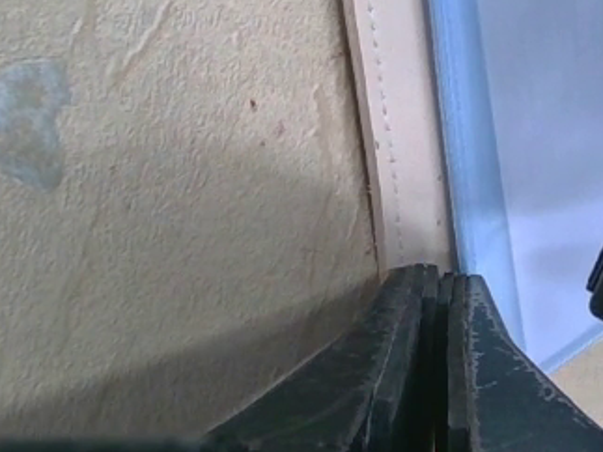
1. Which is farther from the spot the photo was taken from, pixel (596,42) or pixel (191,215)?
pixel (596,42)
2. camera to pixel (335,396) distance pls
Give it in mm. Number only.
88
3. Of pixel (531,320) and pixel (284,234), is the latter farther from the camera?
No
4. Not the pixel distance, the real one: how far is pixel (596,42) from pixel (531,320)? Give it in mm. Number only.
59
